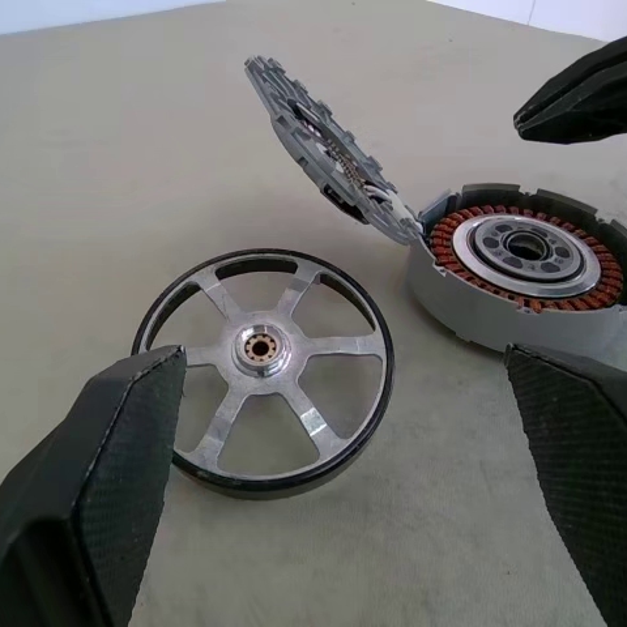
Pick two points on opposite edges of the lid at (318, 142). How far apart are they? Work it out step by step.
True size ≈ 8.6 cm
Edges: (246, 63), (408, 242)
Size in the image = sqrt((408 - 246)^2 + (242 - 63)^2) = 241 px
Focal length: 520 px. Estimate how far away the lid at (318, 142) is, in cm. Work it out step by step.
Distance from the camera = focal length * true size / size in the image = 520 * 8.6 / 241 = 18.6 cm
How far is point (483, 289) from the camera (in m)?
0.193
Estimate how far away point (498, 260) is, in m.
0.199
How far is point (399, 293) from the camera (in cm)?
22.9
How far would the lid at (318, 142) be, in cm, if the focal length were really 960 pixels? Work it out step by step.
Distance from the camera = focal length * true size / size in the image = 960 * 8.6 / 241 = 34.3 cm
